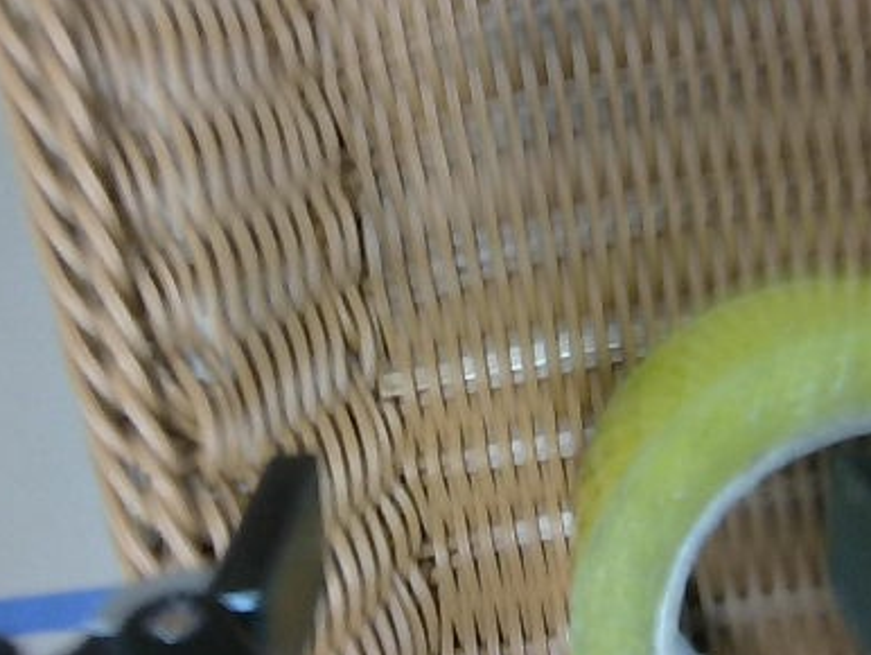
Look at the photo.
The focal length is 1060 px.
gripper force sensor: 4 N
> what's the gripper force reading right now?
the gripper force sensor reads 4 N.
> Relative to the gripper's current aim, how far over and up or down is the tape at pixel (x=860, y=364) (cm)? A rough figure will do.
right by 5 cm and up by 2 cm
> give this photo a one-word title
wicker
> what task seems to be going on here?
the gripper seems to be reaching for or handling the yellow-green ring by the wicker.
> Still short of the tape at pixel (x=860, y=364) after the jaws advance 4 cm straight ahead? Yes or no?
no
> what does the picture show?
a close view of tan woven wicker with a yellow-green ring on the right and a dark gripper finger at the lower left.
